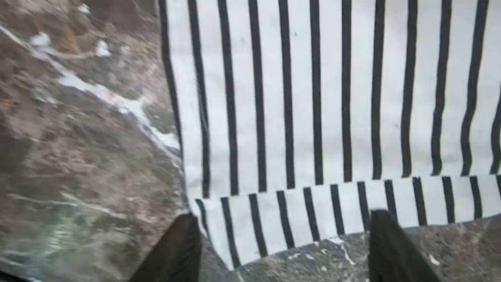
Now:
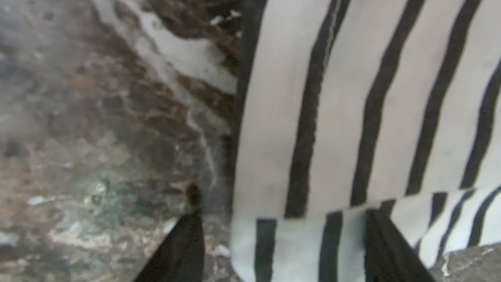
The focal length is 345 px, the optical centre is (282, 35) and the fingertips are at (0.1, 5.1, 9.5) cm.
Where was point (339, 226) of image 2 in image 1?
[256, 202]
